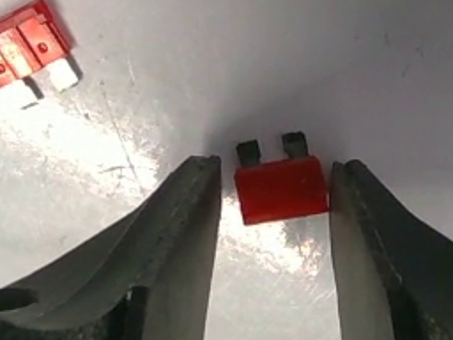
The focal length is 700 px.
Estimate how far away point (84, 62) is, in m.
0.144
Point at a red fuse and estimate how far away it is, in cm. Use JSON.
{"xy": [20, 45], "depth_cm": 14.0}
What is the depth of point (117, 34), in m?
0.142
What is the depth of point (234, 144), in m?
0.151
